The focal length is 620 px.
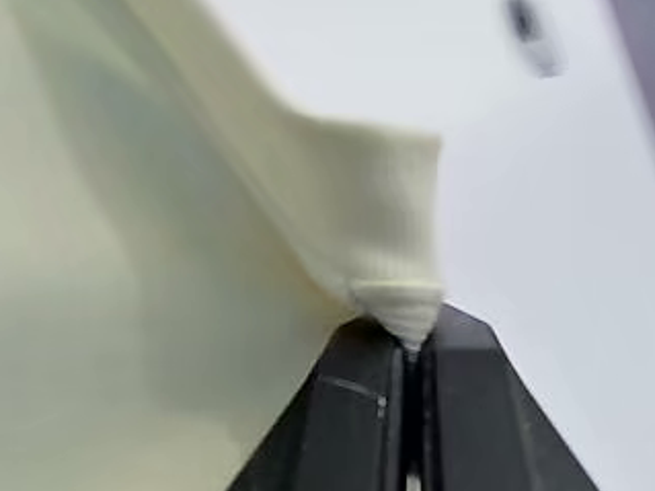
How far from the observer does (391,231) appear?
8.3 centimetres

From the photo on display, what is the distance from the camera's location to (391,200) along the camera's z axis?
8.3 centimetres

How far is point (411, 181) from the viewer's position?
3.25 inches

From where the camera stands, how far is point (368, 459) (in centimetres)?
6.2

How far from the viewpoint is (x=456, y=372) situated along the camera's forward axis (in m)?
0.070

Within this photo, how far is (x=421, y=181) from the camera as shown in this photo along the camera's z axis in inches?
3.28

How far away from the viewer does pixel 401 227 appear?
0.273 feet

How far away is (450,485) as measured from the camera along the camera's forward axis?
5.9 cm
